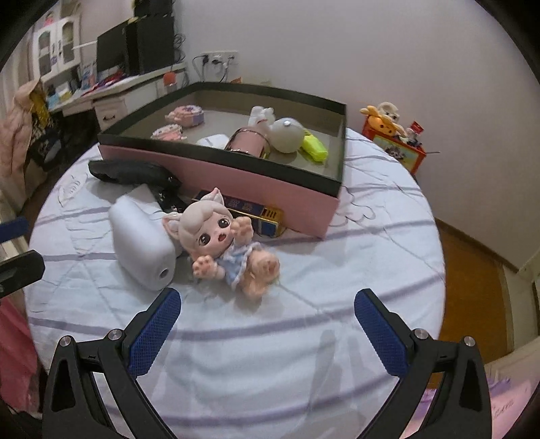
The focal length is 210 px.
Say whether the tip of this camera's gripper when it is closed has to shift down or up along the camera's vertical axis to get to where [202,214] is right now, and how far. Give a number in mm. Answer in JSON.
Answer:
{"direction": "up", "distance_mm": 47}

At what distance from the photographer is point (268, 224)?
16.3 centimetres

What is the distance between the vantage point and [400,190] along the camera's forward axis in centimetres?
23.0

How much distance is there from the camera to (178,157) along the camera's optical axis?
0.160 meters

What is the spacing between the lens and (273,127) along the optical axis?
215 mm

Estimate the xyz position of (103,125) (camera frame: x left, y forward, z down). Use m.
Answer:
(0.923, 0.791, -0.603)

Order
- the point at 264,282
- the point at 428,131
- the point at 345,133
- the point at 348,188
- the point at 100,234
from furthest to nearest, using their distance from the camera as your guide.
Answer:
the point at 428,131 → the point at 348,188 → the point at 345,133 → the point at 100,234 → the point at 264,282

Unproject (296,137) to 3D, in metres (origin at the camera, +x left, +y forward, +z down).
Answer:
(-0.035, 0.217, -0.107)

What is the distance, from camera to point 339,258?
162 millimetres

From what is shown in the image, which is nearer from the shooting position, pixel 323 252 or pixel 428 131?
pixel 323 252

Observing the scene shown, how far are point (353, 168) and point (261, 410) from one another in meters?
0.275

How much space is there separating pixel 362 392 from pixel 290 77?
1.245 m

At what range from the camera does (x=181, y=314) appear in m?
0.124

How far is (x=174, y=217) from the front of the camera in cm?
13.3

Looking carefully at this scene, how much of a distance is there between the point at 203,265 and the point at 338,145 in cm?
20.2

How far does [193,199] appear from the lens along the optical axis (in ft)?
0.566

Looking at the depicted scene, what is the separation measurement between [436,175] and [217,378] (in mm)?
1507

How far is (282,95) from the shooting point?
0.961 ft

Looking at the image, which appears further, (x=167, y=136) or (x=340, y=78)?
(x=340, y=78)

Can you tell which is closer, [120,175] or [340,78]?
[120,175]

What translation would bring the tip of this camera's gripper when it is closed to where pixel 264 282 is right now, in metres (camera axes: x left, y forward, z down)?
(0.002, -0.005, -0.006)

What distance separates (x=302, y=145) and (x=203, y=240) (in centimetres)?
19.1

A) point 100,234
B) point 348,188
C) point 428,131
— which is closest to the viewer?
point 100,234

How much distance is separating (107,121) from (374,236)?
1.294 metres

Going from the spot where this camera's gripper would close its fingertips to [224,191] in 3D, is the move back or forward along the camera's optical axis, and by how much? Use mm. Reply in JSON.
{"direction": "forward", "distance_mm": 45}

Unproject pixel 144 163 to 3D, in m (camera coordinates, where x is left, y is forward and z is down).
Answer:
(0.109, 0.157, -0.061)

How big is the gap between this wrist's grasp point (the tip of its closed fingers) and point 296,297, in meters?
0.025
